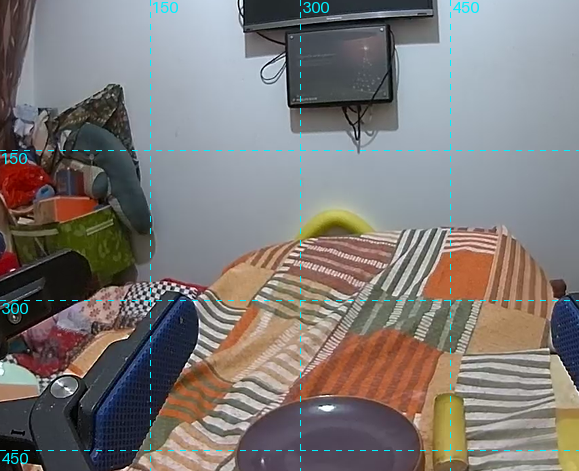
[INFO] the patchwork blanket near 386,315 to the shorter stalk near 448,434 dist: 12.5 in
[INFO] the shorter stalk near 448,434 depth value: 14.9 in
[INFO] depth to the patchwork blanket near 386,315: 27.0 in
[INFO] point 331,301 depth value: 29.6 in
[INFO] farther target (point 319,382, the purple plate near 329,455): point 319,382
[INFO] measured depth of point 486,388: 18.2 in
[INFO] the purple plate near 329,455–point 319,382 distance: 5.2 in
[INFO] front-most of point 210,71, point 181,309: point 181,309
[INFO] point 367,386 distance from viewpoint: 20.5 in
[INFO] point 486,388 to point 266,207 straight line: 52.0 in
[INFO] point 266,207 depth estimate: 67.0 in
